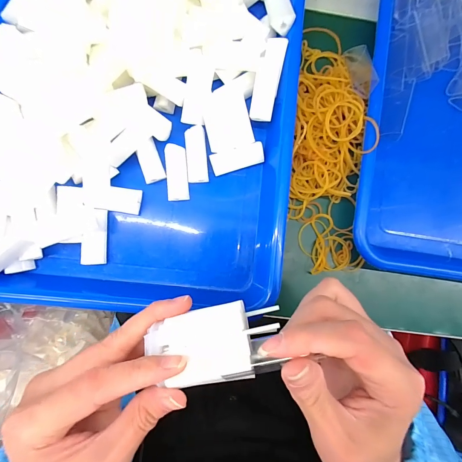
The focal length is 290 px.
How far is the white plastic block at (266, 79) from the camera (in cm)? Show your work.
Opposite edges: (276, 37), (258, 121)
Real size ≈ 7.4 cm
Apparent size = √((276 - 258)² + (121 - 37)²) = 86 px
Distance = focal length × real size / apparent size = 290 × 7.4 / 86 = 25.0 cm
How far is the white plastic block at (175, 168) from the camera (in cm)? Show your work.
Opposite edges: (174, 143), (178, 201)
Real size ≈ 4.9 cm
Apparent size = √((178 - 174)² + (201 - 143)²) = 58 px
Distance = focal length × real size / apparent size = 290 × 4.9 / 58 = 24.5 cm
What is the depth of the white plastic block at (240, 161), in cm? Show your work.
Opposite edges: (211, 166), (263, 151)
Real size ≈ 4.7 cm
Apparent size = √((263 - 211)² + (166 - 151)²) = 54 px
Distance = focal length × real size / apparent size = 290 × 4.7 / 54 = 25.2 cm
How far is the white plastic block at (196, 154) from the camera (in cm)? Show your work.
Opposite edges: (193, 126), (199, 183)
Real size ≈ 5.0 cm
Apparent size = √((199 - 193)² + (183 - 126)²) = 57 px
Distance = focal length × real size / apparent size = 290 × 5.0 / 57 = 25.4 cm
